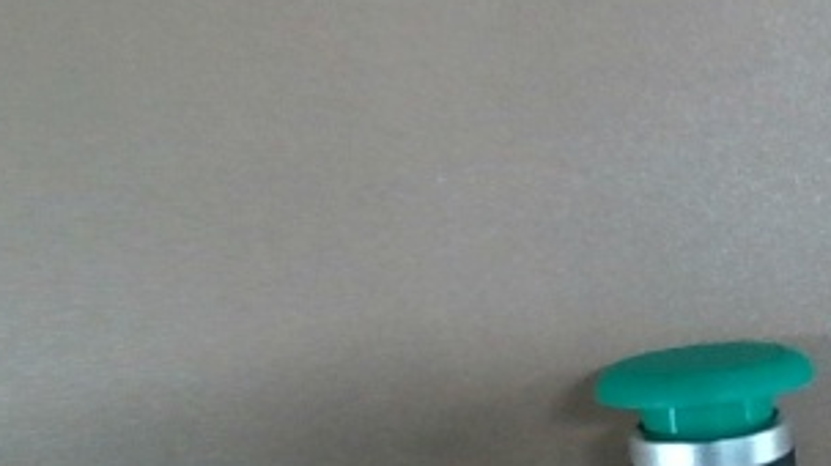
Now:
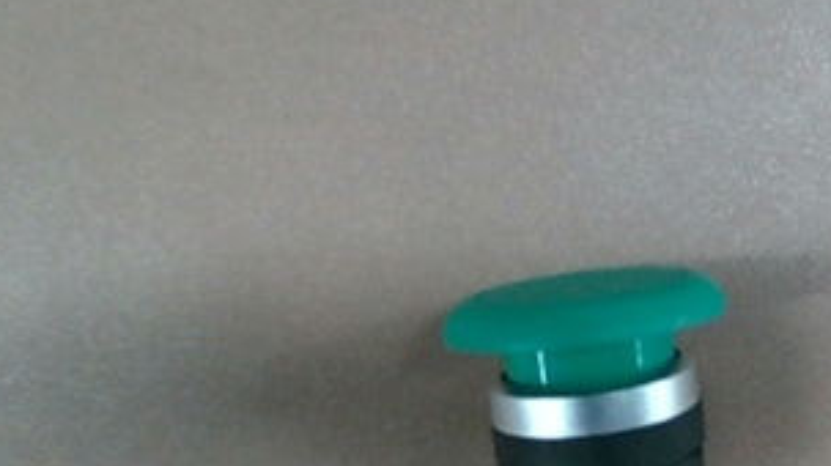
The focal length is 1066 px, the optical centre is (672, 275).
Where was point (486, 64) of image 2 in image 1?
[621, 180]
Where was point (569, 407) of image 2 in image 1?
[693, 450]
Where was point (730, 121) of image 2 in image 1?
[813, 227]
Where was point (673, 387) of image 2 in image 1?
[773, 437]
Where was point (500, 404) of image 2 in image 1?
[638, 448]
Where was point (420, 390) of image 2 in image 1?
[563, 438]
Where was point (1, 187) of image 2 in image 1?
[238, 273]
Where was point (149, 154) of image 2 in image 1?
[354, 248]
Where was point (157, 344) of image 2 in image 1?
[356, 398]
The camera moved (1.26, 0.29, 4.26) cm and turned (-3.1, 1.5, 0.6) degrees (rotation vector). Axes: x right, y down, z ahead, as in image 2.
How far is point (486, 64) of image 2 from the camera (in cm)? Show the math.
Match in image 1: (621, 180)
Lens distortion: small
Corrected for the turn = (621, 180) rotated by (3.1, -1.5, -0.6) degrees = (591, 122)
Parallax in x = 591 - 486 = 105 px
Pixels from centre = 591 - 672 = -81 px
Depth = (focal length × move right - pixels from centre × move ahead) / parallax = (1066 × 1.26 - (-81) × 4.26) / 105 = (1343.16 - (-345.06)) / 105 = 1688.22 / 105 = 16.1 cm
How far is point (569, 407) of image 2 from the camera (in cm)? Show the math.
Match in image 1: (693, 450)
Lens distortion: small
Corrected for the turn = (693, 450) rotated by (3.1, -1.5, -0.6) degrees = (667, 391)
Parallax in x = 667 - 569 = 98 px
Pixels from centre = 667 - 672 = -5 px
Depth = (focal length × move right - pixels from centre × move ahead) / parallax = (1066 × 1.26 - (-5) × 4.26) / 98 = (1343.16 - (-21.3)) / 98 = 1364.46 / 98 = 13.9 cm
